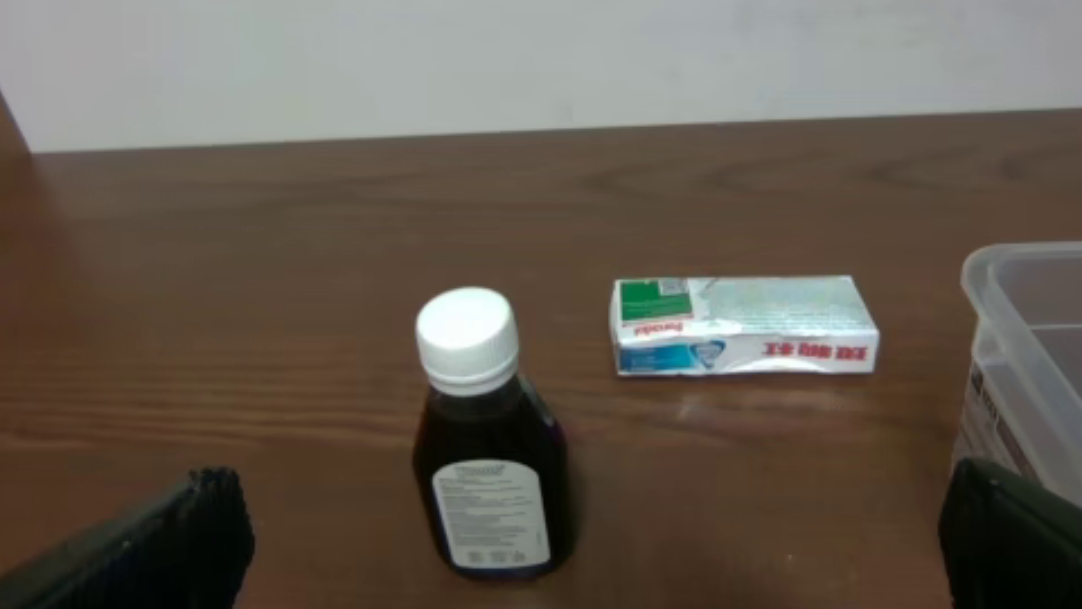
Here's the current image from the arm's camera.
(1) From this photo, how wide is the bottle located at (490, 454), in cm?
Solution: 4.7 cm.
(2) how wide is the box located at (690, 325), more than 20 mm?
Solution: Yes.
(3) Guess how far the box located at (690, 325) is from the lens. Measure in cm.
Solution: 33.6 cm.
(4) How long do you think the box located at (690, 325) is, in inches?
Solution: 4.7 in.
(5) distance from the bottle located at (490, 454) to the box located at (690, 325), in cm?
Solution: 13.4 cm.
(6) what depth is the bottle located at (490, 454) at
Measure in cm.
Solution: 23.2 cm.
